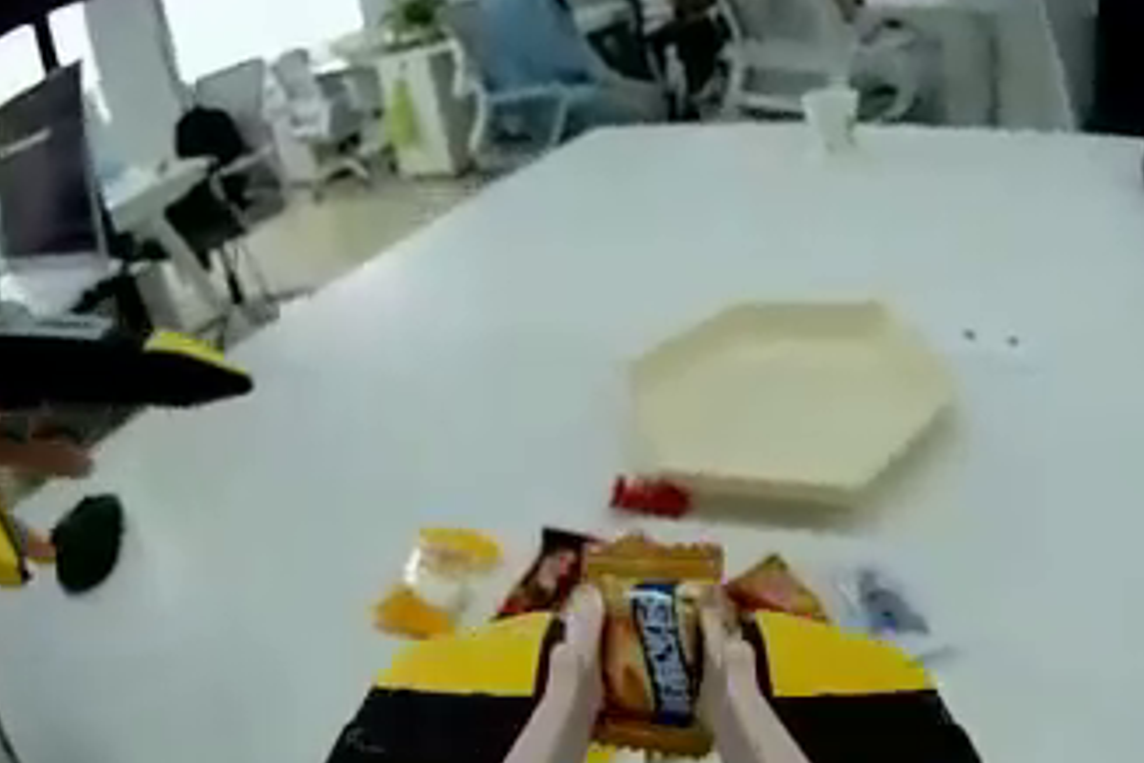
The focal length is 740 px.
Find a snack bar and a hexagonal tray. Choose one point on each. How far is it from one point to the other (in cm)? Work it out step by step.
Snack bar: pixel (648, 652), depth ≈ 11.3 cm
Hexagonal tray: pixel (792, 400), depth ≈ 48.9 cm
Gap in the image plane ≈ 9.5 cm
Depth gap = 48.9 − 11.3 = 37.6 cm
Distance = √(gap in the image plane² + depth gap²) = √(9.5² + 37.6²) = 38.8 cm
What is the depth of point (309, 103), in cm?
409.2
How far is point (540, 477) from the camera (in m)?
0.46
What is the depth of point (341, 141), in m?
4.25
